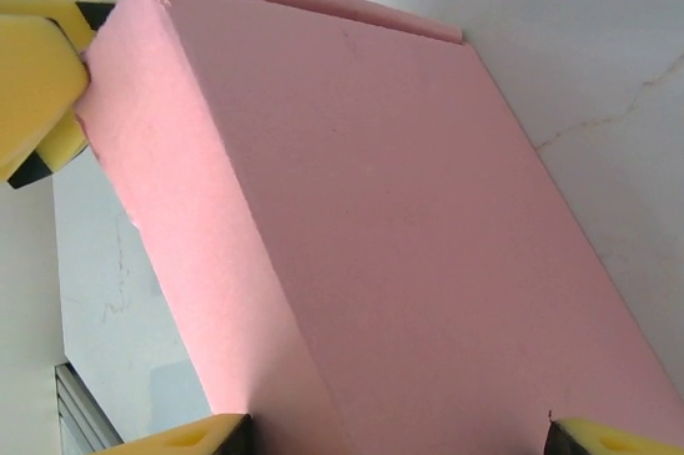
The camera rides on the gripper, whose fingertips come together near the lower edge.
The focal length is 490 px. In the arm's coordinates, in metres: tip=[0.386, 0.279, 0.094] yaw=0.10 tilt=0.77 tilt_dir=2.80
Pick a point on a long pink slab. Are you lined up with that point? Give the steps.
Long pink slab: pixel (387, 286)
Going straight down, the gripper lands at: (404, 439)
Error right in the image ≈ -0.004 m
Error up in the image ≈ 0.030 m
Image right, in the arm's axes = (cos(yaw), sin(yaw)) = (cos(0.10), sin(0.10)) = (0.995, 0.100)
Image up, in the arm's axes = (-sin(yaw), cos(yaw)) = (-0.100, 0.995)
Move = error right · image right + error up · image up = -0.004 · (0.995, 0.100) + 0.030 · (-0.100, 0.995) = (-0.007, 0.029) m
New position = tip + move = (0.386, 0.279) + (-0.007, 0.029) = (0.379, 0.308) m
Distance to move = √((-0.007)² + 0.029²) = 0.030 m
Lined up (within 0.02 m)? 0.030 ≥ 0.02, so no
